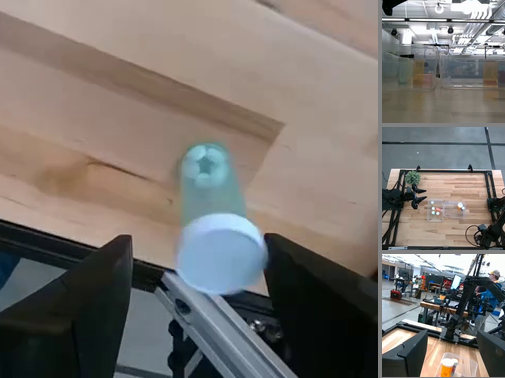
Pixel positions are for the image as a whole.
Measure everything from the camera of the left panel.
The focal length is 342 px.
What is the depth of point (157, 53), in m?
0.128
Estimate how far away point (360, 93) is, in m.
0.137
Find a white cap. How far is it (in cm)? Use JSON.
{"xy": [220, 252], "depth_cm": 9.6}
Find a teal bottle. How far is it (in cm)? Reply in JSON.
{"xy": [207, 183], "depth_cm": 12.7}
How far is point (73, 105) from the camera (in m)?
0.138
